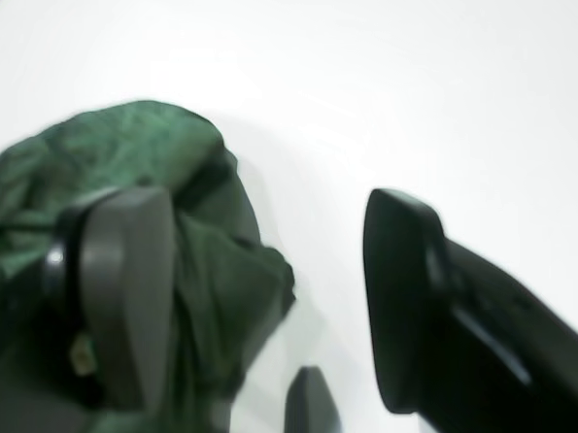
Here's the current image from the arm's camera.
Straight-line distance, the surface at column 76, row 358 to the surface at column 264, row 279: 5.3 inches.
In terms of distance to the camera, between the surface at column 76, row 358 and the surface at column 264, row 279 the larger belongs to the surface at column 264, row 279.
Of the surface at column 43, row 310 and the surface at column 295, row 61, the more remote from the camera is the surface at column 295, row 61.
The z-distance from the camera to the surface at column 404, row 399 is 3.5 inches.
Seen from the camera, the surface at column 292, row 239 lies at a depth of 10.3 inches.
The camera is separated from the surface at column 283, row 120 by 11.5 inches.
